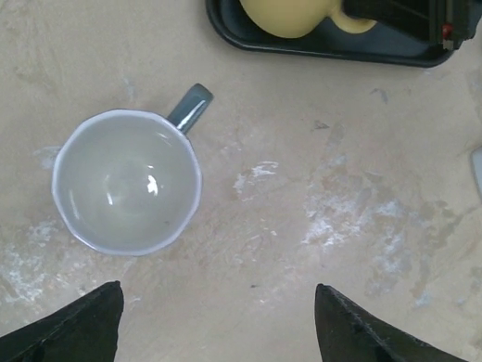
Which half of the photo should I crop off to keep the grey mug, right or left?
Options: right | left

right

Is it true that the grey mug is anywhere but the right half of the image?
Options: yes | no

yes

